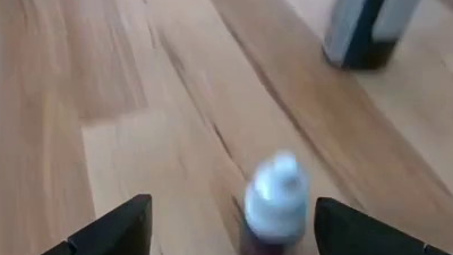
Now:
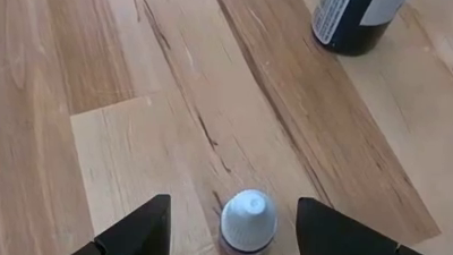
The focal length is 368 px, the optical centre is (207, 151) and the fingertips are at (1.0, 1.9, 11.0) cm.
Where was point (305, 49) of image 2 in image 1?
[318, 67]
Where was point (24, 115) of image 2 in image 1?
[34, 125]
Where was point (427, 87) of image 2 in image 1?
[447, 100]
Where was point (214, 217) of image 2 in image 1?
[233, 221]
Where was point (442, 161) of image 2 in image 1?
out of view
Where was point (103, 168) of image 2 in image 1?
[112, 173]
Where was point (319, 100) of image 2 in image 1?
[338, 111]
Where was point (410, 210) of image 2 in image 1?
[452, 216]
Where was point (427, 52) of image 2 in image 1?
[442, 70]
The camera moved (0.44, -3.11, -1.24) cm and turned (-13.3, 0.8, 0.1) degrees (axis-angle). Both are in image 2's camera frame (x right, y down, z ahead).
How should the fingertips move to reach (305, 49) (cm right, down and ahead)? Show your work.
Same point in image 1: (318, 67)
Lens distortion: small
With the camera's turn undone = (318, 67) rotated by (13.3, -0.8, -0.1) degrees = (321, -29)
Disparity in y = -29 - 49 = -78 px
Pixels from centre = -29 - 151 = -180 px
Depth = (focal length × move down - pixels from centre × move ahead) / disparity = (368 × (-3.11) - (-180) × (-1.24)) / (-78) = (-1144.48 - 223.2) / (-78) = -1367.68 / (-78) = 17.5 cm
Right of the camera = (x - centre x) × depth / focal length = (305 - 207) × 17.5 / 368 = 4.7 cm
Down from the camera = (y - centre y) × depth / focal length = (49 - 151) × 17.5 / 368 = -4.9 cm
Offset = (right, down, depth) - fingertips = (4.7, -4.9, 17.5) - (1.0, 1.9, 11.0) = (3.7, -6.8, 6.5) cm
Is that point where the fingertips would close? no
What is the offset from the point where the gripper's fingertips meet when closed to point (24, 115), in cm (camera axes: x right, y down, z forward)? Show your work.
Same point in image 1: (34, 125)
Lens distortion: small
With the camera's turn undone = (34, 125) rotated by (13.3, -0.8, -0.1) degrees = (20, 36)
Disparity in y = 36 - 115 = -79 px
Pixels from centre = 36 - 151 = -115 px
Depth = (focal length × move down - pixels from centre × move ahead) / disparity = (368 × (-3.11) - (-115) × (-1.24)) / (-79) = (-1144.48 - 142.6) / (-79) = -1287.08 / (-79) = 16.3 cm
Right of the camera = (x - centre x) × depth / focal length = (24 - 207) × 16.3 / 368 = -8.1 cm
Down from the camera = (y - centre y) × depth / focal length = (115 - 151) × 16.3 / 368 = -1.6 cm
Offset = (right, down, depth) - fingertips = (-8.1, -1.6, 16.3) - (1.0, 1.9, 11.0) = (-9.1, -3.5, 5.3) cm
Is that point where the fingertips would close? no
